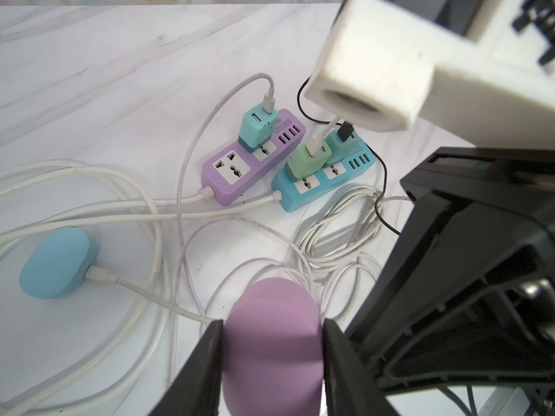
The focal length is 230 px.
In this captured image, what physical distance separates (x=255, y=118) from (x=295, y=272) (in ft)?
0.561

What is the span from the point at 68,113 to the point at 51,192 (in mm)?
100

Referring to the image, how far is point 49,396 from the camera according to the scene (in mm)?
185

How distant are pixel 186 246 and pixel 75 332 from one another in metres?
0.113

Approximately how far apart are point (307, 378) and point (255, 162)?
23.8cm

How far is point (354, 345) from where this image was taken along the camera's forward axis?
0.097 m

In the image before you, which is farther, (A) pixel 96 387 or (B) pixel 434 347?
(A) pixel 96 387

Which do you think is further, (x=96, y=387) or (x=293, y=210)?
(x=293, y=210)

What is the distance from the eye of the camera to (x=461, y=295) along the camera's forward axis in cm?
7.4

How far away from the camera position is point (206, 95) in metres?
0.346

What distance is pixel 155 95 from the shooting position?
1.051 ft

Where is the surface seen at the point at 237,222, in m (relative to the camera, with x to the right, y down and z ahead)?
(-0.049, 0.016, 0.284)

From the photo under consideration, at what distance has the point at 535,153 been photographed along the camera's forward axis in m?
0.078

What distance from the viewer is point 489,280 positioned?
0.070 meters

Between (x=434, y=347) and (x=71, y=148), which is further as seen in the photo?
(x=71, y=148)

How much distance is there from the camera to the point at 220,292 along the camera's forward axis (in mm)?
250

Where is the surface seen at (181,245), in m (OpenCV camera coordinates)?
(-0.100, 0.036, 0.244)

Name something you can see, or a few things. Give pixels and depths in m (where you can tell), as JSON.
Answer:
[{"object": "thin black cable", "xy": [345, 130]}, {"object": "purple power strip", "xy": [251, 162], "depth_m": 0.288}, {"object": "blue power strip", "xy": [320, 184], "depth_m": 0.304}]
